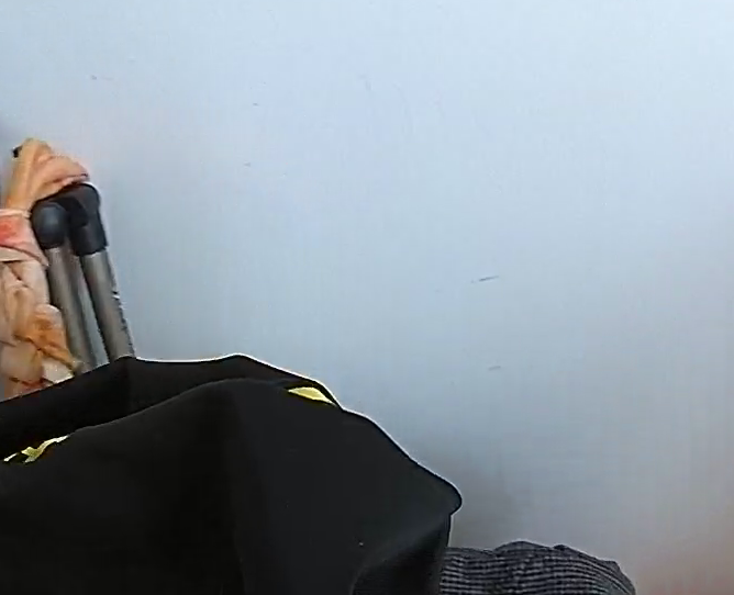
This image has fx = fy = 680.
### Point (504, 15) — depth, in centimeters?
29.8 cm

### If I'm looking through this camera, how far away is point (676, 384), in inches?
13.9 in

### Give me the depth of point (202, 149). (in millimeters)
359 mm

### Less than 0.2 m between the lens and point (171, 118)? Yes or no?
no

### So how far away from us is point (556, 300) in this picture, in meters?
0.353 m

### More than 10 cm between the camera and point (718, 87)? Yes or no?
yes

